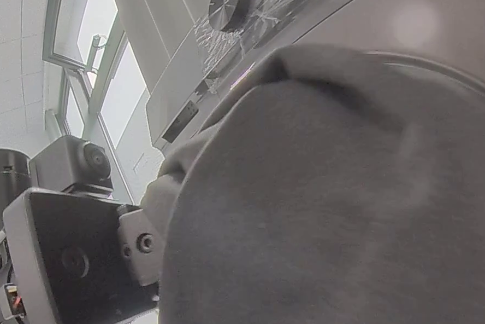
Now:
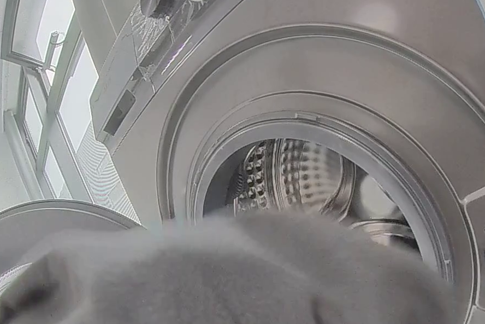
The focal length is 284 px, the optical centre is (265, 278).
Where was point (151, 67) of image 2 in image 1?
[218, 80]
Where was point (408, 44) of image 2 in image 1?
[480, 80]
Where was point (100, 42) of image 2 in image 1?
[147, 49]
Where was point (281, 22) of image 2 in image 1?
[356, 47]
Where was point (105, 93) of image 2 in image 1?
[163, 102]
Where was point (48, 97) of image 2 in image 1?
[90, 98]
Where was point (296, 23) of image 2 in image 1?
[372, 50]
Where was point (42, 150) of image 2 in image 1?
hidden
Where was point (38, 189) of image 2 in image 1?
hidden
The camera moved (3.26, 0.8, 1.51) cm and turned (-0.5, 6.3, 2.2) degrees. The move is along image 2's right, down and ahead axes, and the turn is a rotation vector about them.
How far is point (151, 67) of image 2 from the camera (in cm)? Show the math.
In image 1: (218, 80)
Lens distortion: too large to triangulate
Depth ~ 26.3 cm
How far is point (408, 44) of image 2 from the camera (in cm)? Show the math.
In image 1: (480, 80)
Lens distortion: too large to triangulate
Depth ~ 13.3 cm
